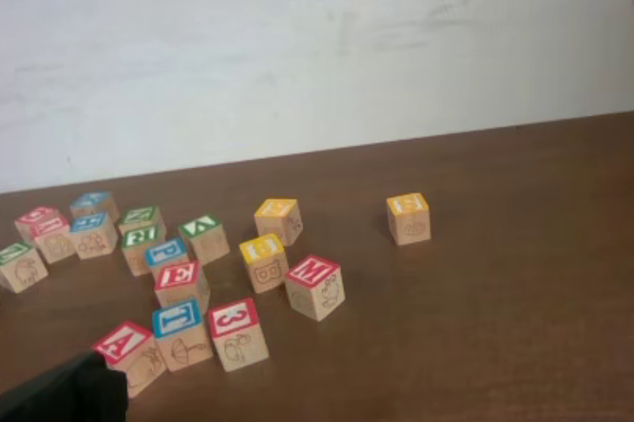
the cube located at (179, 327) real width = 3.1 cm
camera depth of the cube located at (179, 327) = 33.0 cm
